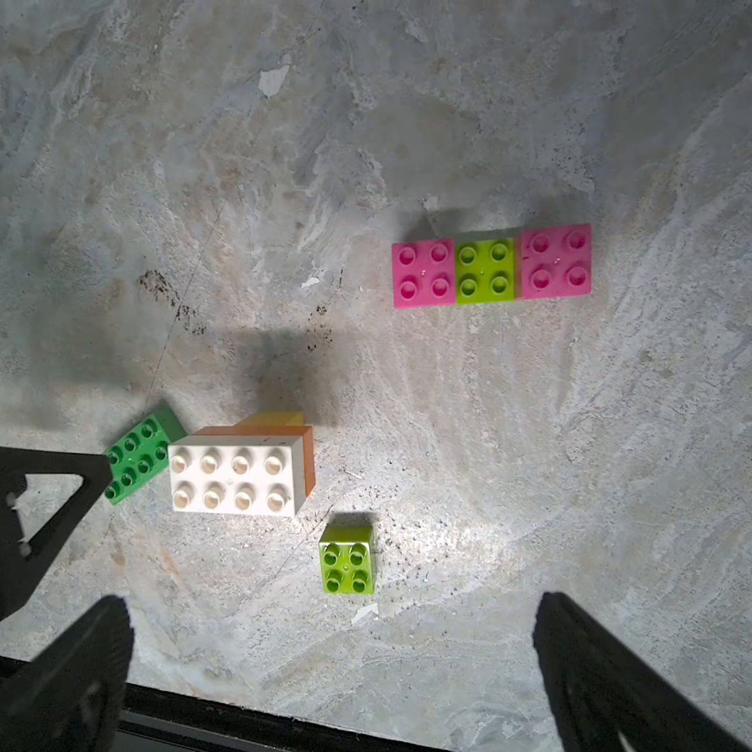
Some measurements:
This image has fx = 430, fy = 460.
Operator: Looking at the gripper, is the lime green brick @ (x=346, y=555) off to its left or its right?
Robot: right
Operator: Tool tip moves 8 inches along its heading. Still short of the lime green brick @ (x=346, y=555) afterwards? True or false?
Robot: false
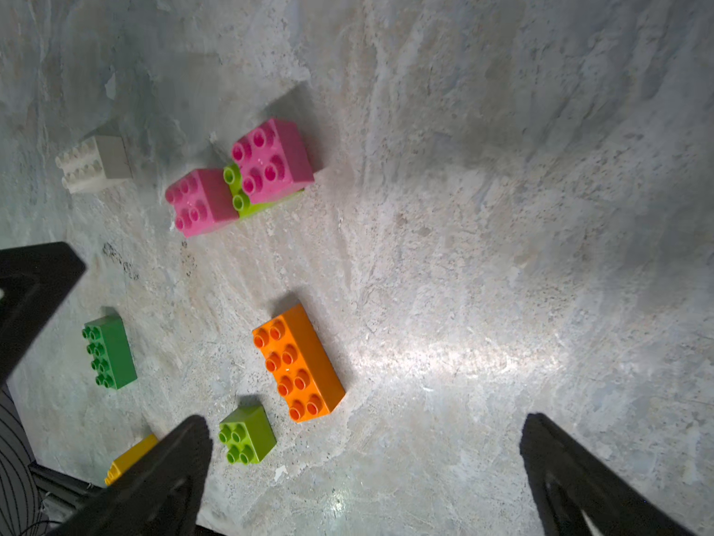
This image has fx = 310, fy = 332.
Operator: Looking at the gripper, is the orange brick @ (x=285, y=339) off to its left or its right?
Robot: left
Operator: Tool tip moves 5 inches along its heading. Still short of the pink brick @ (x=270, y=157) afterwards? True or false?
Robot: false
